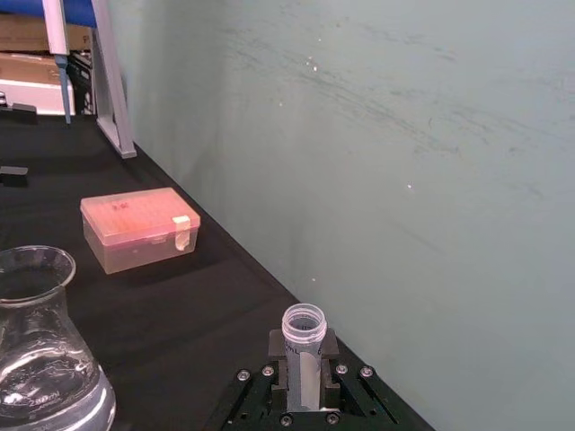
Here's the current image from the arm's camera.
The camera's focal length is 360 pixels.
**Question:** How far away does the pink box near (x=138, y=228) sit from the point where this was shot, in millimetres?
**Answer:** Approximately 396 millimetres.

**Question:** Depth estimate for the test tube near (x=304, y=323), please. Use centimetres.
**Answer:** 15.1 centimetres from the camera.

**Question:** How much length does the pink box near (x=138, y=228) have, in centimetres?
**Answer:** Around 13.4 centimetres long.

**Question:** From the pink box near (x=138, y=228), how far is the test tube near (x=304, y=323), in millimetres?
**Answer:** Approximately 302 millimetres.

